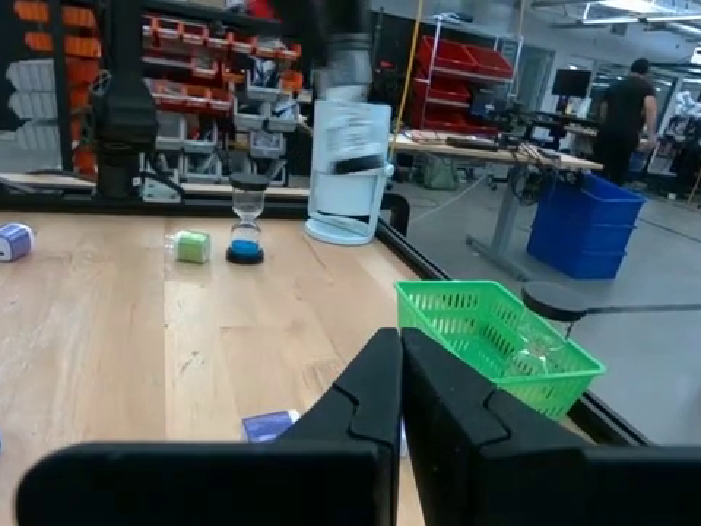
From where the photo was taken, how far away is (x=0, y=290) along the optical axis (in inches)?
17.06

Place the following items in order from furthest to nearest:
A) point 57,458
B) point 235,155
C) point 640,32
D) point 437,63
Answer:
1. point 640,32
2. point 437,63
3. point 235,155
4. point 57,458

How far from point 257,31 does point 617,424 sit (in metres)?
2.14

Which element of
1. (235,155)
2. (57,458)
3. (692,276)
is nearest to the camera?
(57,458)

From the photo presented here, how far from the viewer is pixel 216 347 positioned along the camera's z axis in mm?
400

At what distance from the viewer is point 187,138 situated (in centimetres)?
218.5

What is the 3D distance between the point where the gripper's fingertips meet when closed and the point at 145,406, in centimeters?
27.4

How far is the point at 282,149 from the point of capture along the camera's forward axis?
2.26 metres

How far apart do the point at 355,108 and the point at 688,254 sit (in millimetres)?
4059

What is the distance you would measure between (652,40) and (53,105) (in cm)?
502.7

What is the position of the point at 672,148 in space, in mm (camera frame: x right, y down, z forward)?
(3229, -1151, 4692)

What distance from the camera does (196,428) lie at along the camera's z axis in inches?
12.25

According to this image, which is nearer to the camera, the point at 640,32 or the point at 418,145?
the point at 418,145

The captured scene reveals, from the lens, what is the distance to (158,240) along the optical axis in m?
0.59

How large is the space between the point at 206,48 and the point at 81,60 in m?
0.65

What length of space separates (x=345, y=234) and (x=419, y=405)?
592 millimetres

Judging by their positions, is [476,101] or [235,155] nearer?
[235,155]

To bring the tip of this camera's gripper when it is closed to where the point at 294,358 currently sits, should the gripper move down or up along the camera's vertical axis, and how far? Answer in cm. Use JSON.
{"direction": "down", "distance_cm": 6.2}

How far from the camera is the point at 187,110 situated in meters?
2.14

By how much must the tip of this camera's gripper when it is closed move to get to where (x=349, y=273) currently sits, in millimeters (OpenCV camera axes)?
(-12, -6, 469)

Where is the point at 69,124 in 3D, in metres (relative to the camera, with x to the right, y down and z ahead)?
(-1.384, -0.679, 2.315)

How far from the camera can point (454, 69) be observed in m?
3.76

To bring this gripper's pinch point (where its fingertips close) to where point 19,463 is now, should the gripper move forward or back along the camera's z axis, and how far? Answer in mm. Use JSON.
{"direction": "forward", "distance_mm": 157}

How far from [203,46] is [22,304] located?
1947 mm

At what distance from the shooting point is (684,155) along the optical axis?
15.281 feet

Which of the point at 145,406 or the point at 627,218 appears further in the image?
the point at 627,218

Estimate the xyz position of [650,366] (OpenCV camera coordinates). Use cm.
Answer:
(132.4, 45.5, 206.2)
